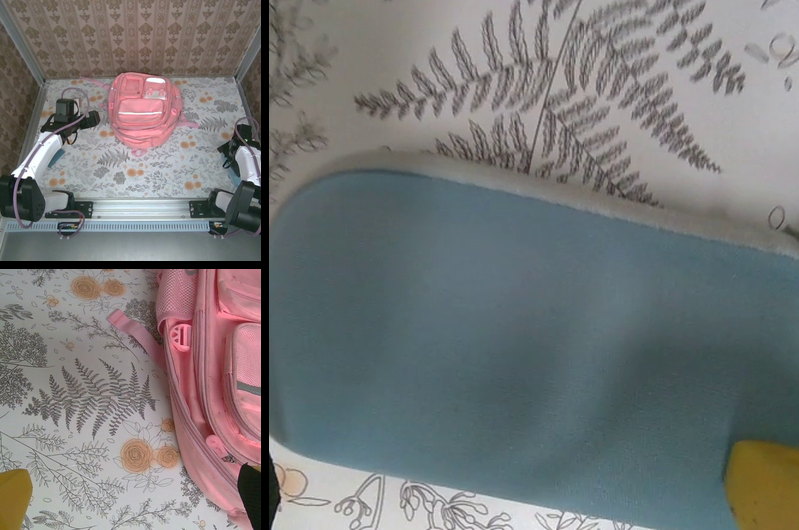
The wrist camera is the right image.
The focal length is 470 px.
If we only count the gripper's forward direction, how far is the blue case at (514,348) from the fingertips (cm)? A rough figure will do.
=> 3cm in the pointing direction.
